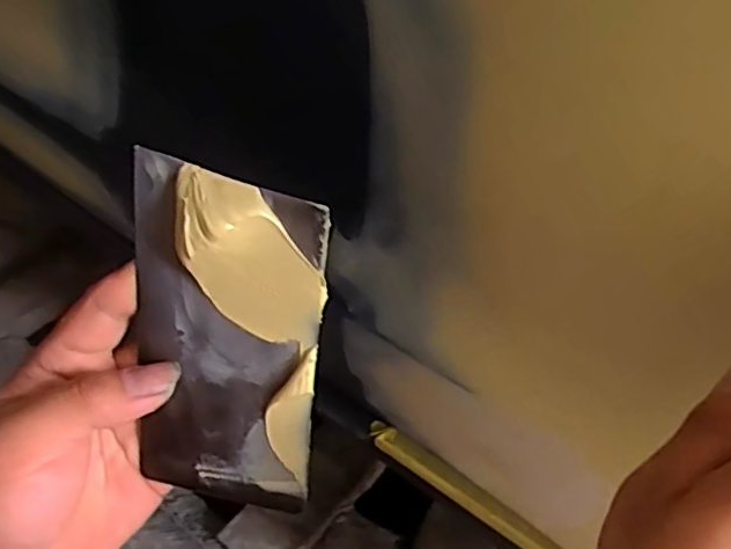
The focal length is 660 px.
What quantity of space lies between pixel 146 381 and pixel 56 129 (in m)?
0.354

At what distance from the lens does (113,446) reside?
277 mm

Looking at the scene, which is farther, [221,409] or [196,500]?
[196,500]

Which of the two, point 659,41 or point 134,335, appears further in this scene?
point 659,41

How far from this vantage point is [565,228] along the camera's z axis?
19.39 inches

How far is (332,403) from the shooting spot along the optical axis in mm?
536

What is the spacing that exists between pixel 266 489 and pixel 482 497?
0.249m

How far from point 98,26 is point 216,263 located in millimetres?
257

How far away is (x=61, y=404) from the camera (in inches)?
9.36

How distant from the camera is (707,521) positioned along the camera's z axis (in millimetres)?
167

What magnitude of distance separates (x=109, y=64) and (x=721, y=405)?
0.406m

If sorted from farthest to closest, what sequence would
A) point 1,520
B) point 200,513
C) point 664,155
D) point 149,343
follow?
point 200,513 > point 664,155 > point 149,343 > point 1,520

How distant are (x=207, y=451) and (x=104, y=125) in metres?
0.293

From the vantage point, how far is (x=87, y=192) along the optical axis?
0.599m

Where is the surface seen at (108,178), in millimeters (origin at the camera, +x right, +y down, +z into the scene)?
(-203, -75, 530)

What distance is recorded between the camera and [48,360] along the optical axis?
0.257m

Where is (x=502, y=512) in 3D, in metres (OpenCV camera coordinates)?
(0.098, 0.169, 0.468)

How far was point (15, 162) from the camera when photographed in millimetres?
698

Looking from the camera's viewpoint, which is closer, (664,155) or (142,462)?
(142,462)

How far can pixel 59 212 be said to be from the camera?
4.051 feet

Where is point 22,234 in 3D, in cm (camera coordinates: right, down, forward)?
(-63.6, -7.4, 124.9)

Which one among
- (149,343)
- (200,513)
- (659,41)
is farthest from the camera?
(200,513)

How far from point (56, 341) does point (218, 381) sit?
0.063 m
